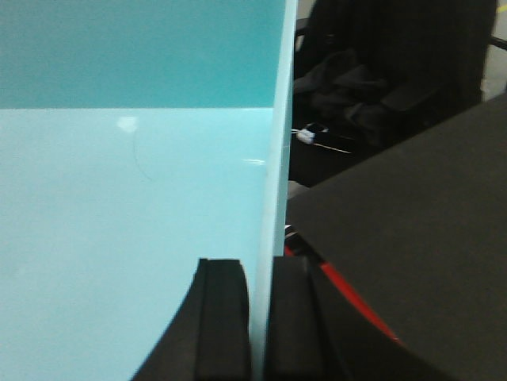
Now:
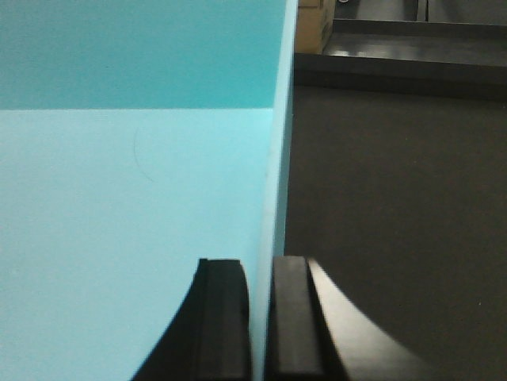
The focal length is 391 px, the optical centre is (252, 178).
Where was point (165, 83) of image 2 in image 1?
[157, 76]
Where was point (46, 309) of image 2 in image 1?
[32, 309]
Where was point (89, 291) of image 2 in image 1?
[78, 290]
